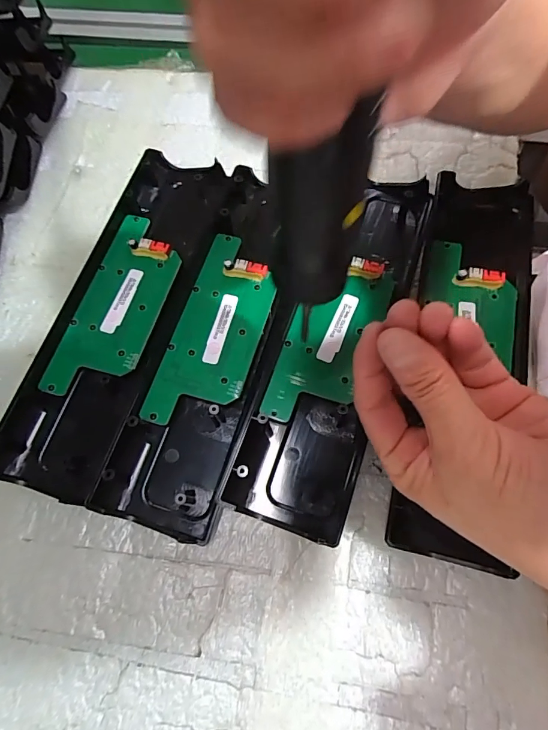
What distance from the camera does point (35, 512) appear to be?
23.8 centimetres

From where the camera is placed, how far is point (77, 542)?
228 millimetres

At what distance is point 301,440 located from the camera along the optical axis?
24.1cm

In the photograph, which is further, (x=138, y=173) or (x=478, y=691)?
(x=138, y=173)

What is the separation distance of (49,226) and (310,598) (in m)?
0.314

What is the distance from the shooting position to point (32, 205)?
318 mm

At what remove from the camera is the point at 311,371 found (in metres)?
0.247

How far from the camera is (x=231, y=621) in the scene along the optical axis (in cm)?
21.1

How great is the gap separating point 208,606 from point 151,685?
44 millimetres

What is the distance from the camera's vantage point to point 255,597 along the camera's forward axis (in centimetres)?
21.5

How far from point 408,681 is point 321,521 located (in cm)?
8.3

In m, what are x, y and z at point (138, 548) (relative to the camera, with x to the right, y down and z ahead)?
(-0.076, 0.103, 0.228)

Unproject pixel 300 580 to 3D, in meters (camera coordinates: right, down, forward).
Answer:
(0.014, 0.115, 0.216)

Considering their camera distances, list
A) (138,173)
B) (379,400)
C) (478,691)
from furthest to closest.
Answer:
(138,173), (478,691), (379,400)

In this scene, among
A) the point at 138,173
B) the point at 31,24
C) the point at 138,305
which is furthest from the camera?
the point at 31,24

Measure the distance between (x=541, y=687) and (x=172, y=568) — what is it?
0.191 metres

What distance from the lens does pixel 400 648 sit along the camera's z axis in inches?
8.00

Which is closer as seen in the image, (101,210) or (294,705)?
(294,705)

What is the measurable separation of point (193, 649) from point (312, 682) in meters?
0.062

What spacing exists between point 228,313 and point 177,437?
0.085 meters

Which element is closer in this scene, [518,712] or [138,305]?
[518,712]

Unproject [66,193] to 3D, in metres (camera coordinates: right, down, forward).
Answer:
(-0.164, -0.136, 0.321)

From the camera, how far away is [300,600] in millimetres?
213
